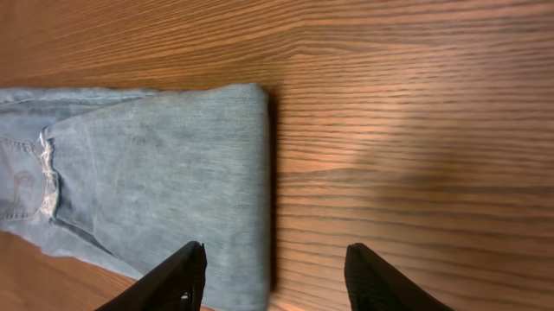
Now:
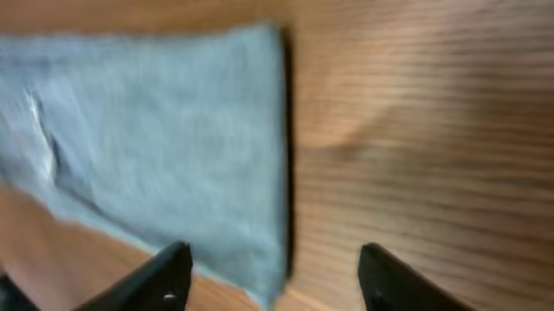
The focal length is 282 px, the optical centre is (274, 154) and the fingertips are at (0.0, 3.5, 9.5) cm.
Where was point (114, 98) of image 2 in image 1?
[123, 140]
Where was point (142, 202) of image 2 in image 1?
[137, 232]
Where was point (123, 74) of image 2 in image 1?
[131, 119]
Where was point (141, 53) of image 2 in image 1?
[148, 102]
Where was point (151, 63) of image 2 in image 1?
[156, 110]
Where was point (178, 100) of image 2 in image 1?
[176, 139]
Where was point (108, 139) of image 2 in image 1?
[116, 175]
